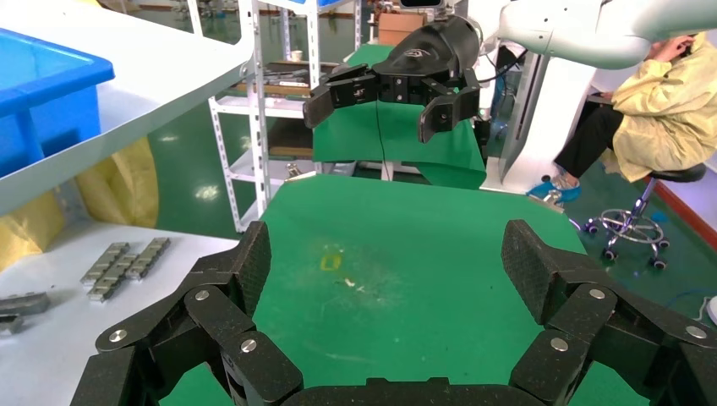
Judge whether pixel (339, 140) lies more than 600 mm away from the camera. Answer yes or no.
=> yes
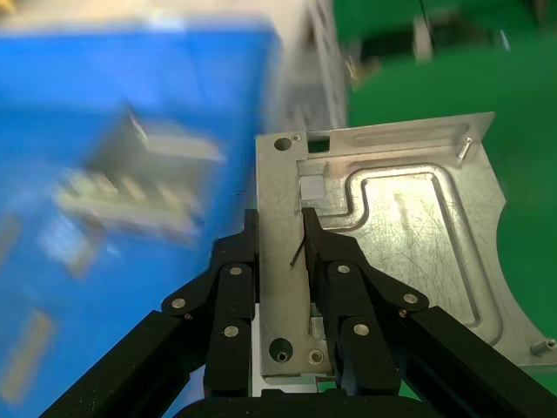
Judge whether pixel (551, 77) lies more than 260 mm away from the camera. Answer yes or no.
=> yes
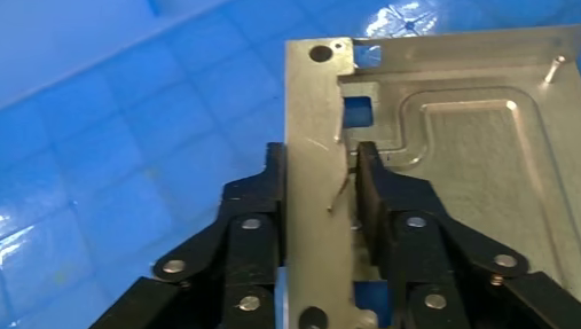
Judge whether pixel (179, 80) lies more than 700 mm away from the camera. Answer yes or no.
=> no
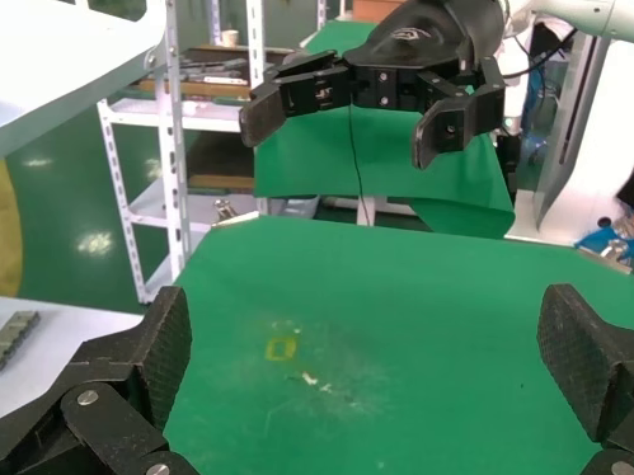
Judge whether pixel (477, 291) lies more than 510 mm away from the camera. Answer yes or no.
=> yes
